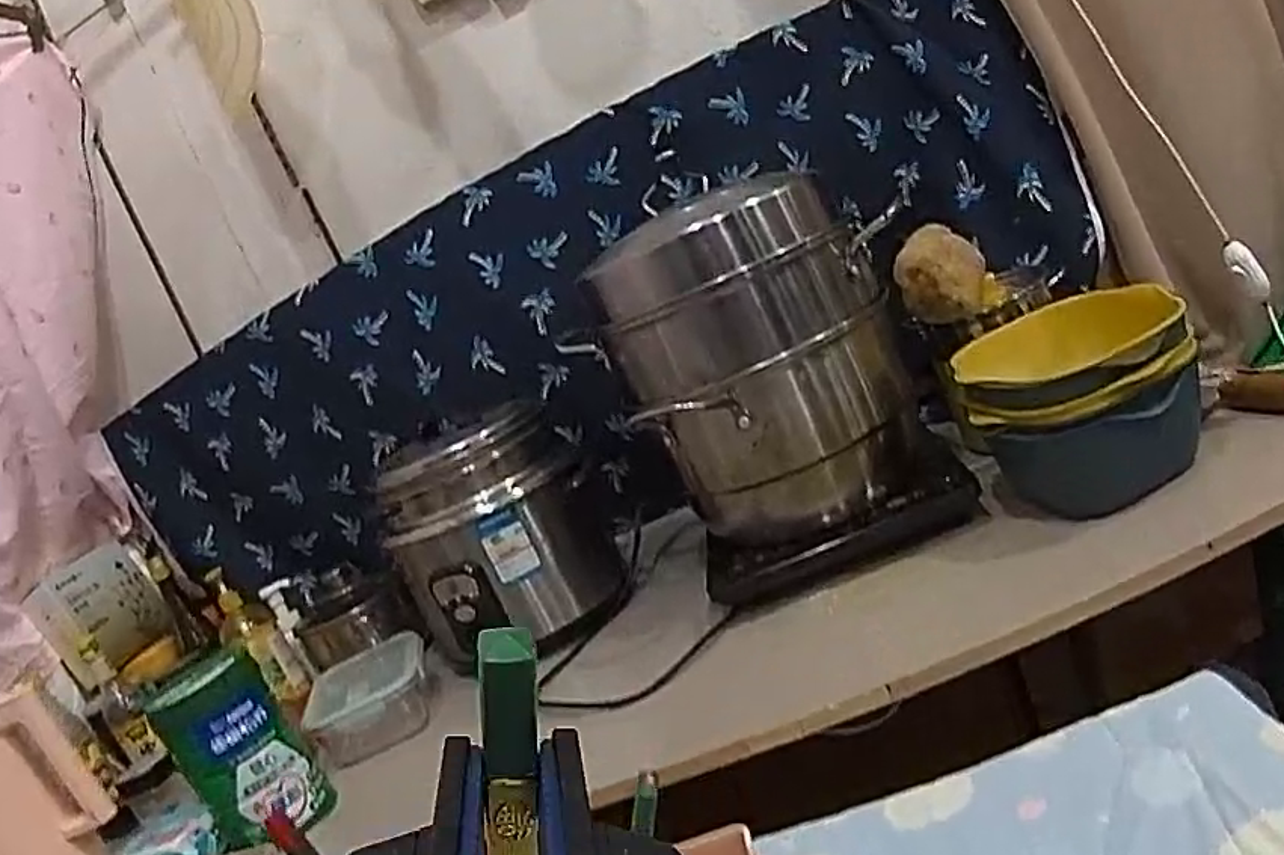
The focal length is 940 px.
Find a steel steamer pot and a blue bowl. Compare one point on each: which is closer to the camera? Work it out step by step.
Steel steamer pot: at (747, 335), depth ≈ 79.7 cm
Blue bowl: at (1099, 465), depth ≈ 66.0 cm
Comparison: 66.0 < 79.7
Answer: blue bowl
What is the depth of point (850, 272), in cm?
80.1
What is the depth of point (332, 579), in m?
1.280
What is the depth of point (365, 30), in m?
1.224
